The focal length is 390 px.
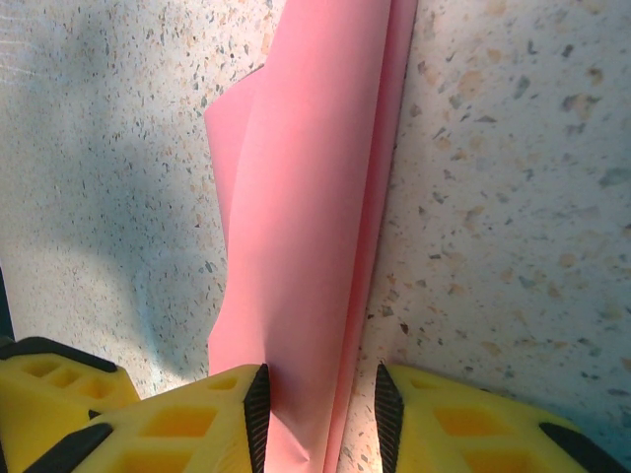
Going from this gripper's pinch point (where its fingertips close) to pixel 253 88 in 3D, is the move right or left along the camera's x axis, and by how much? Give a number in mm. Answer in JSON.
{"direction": "left", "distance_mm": 19}

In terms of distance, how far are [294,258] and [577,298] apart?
5.6 cm

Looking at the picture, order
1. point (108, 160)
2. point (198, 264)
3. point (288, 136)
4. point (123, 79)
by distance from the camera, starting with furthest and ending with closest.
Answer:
point (108, 160)
point (123, 79)
point (198, 264)
point (288, 136)

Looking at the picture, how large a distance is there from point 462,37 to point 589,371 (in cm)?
6.3

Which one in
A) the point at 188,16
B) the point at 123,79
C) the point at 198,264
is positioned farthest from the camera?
the point at 123,79

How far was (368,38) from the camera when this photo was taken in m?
0.075

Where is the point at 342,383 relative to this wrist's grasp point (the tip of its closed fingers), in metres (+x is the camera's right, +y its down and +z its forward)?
(0.005, 0.002, 0.005)

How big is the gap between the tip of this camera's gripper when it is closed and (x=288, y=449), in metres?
0.027

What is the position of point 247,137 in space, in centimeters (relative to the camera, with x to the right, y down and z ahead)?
(-1.7, -2.6, 9.6)

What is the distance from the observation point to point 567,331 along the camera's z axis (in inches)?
2.59

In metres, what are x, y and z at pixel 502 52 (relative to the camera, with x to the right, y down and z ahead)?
(0.032, -0.033, 0.066)

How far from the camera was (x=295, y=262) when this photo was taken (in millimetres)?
90

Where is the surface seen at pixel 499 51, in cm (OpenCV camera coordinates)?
(3.2, -3.3, 6.6)

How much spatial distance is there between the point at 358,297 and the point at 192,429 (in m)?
0.044

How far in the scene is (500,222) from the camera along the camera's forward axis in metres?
0.071

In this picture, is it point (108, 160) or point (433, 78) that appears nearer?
point (433, 78)

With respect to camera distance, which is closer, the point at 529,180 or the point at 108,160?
the point at 529,180

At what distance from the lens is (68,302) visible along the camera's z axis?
0.968ft

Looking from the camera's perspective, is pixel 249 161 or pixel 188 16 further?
pixel 188 16

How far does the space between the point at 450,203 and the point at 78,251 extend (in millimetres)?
259

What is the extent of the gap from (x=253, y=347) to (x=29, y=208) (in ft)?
1.124

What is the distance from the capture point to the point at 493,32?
0.067 metres

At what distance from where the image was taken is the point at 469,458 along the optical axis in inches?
2.26

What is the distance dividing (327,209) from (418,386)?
0.041m

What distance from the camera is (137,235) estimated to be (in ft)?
0.605

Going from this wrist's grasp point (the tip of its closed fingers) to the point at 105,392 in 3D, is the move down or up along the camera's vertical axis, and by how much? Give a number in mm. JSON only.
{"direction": "down", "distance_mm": 19}

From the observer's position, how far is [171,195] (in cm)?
15.5
